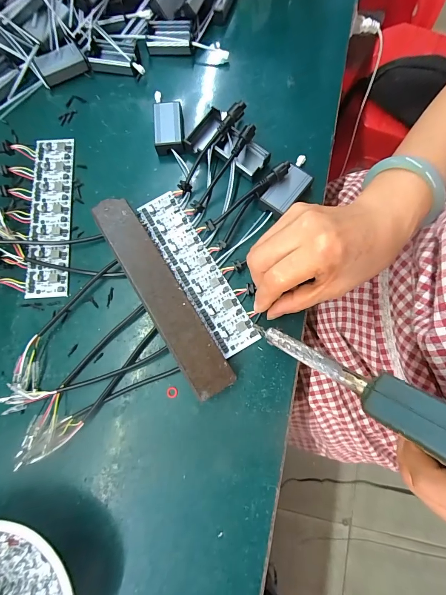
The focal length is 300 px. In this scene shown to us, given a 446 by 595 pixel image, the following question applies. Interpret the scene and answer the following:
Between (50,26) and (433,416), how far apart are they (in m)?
0.487

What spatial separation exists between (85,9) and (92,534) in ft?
1.724

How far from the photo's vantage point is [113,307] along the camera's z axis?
28.3cm

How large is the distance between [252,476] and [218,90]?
393 millimetres

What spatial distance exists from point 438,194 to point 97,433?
35.2 cm

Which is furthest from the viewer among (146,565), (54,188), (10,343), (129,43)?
(129,43)

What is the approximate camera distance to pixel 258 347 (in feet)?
0.881

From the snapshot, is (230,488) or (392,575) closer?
(230,488)

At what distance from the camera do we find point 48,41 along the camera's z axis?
322mm

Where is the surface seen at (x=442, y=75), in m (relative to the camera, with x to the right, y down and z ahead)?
(0.387, -0.392, 0.522)

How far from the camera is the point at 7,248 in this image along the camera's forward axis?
0.929ft

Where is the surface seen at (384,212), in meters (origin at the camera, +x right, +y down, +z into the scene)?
(0.124, -0.066, 0.227)

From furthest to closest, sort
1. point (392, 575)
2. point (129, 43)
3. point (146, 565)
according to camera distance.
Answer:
point (392, 575) → point (129, 43) → point (146, 565)

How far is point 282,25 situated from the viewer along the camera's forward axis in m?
0.354

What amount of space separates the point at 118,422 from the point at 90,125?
311 mm

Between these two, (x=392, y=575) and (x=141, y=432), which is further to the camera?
(x=392, y=575)

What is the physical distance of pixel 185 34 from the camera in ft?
1.113

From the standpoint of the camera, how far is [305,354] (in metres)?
0.212

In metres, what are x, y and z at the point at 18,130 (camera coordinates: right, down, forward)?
(-0.225, -0.185, 0.326)

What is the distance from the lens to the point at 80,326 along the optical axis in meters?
0.280

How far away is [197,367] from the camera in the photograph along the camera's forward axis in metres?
0.239

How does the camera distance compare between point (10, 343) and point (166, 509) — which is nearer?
point (166, 509)

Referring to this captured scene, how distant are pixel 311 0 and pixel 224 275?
0.364 metres
